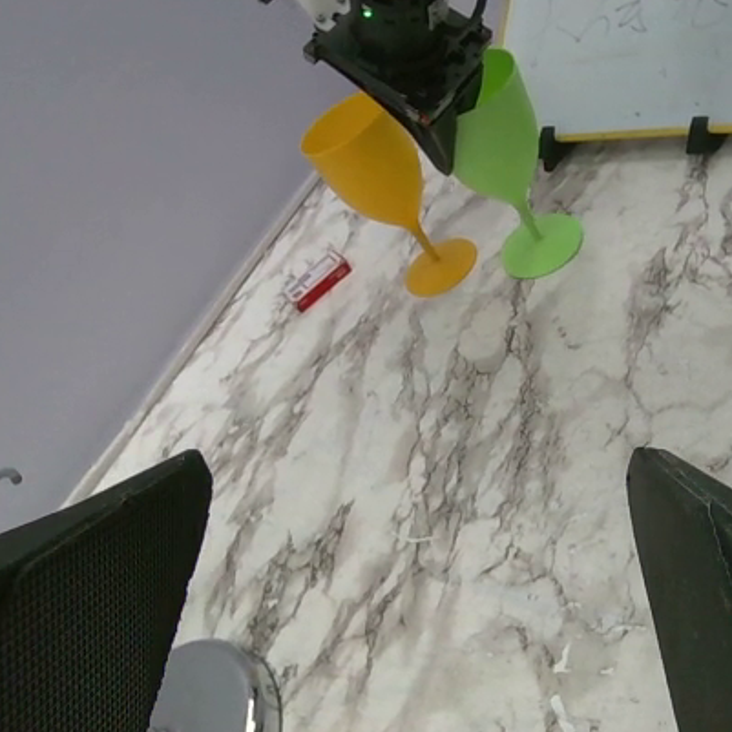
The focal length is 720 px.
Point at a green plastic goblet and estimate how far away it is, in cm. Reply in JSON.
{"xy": [497, 137], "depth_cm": 49.8}
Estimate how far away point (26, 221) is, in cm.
68.0
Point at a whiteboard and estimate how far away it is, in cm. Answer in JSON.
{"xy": [639, 30], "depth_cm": 62.5}
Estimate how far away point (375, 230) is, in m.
0.771
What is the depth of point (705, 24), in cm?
58.8
